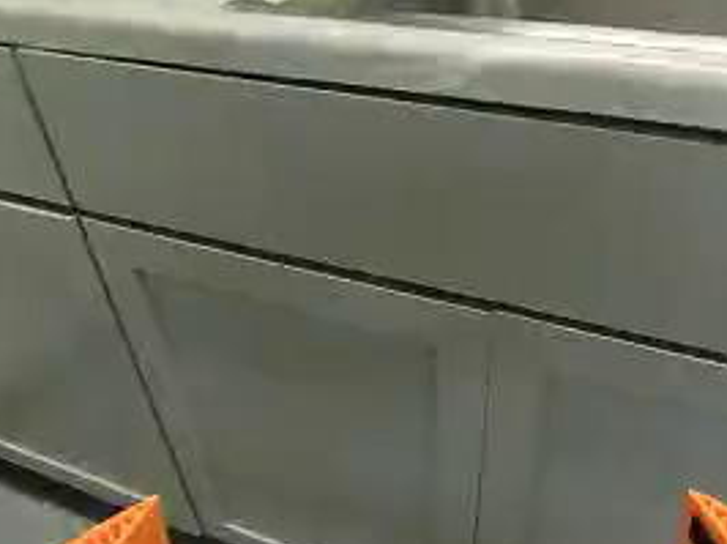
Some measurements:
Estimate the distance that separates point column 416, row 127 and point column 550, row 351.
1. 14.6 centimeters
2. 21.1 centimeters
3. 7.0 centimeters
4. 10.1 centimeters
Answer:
2
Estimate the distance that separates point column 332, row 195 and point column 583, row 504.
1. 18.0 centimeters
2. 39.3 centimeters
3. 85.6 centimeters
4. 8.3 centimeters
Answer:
2
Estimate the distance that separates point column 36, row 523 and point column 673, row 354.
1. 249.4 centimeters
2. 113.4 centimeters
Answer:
2
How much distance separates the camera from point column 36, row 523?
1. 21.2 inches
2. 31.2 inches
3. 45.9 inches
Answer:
3
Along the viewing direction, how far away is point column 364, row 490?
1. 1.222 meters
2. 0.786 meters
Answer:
2
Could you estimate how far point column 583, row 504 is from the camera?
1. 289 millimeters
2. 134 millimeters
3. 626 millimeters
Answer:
3
